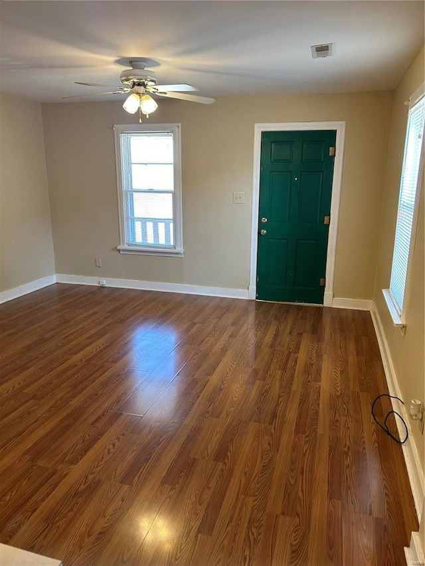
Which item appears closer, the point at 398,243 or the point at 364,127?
the point at 398,243

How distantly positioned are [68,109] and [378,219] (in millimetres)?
4213

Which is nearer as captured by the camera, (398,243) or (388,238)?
(398,243)

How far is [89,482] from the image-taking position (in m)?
2.01

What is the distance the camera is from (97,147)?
523cm

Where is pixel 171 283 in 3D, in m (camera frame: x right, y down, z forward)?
(-0.57, 0.01, 5.42)

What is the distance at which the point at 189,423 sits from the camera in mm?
2508

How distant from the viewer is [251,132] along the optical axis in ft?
15.2

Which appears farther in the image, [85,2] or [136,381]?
[136,381]

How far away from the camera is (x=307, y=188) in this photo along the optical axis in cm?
461

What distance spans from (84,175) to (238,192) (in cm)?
221

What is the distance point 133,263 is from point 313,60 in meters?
3.45

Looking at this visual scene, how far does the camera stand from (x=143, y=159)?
16.8 feet

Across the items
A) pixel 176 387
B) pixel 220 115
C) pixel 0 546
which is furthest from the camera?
pixel 220 115

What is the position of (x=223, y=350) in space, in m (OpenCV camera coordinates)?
(0.10, 0.63, 3.59)

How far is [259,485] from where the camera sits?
201cm

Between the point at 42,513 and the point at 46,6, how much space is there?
2673 millimetres

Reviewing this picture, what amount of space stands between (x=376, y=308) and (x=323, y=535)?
303 cm

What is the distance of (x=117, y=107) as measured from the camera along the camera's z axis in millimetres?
5012

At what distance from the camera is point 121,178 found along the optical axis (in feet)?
17.1

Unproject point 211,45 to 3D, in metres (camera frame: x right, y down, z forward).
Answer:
(-0.01, -1.70, 2.78)

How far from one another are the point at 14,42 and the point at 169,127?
229 centimetres

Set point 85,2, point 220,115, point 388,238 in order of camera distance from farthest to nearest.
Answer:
point 220,115 → point 388,238 → point 85,2
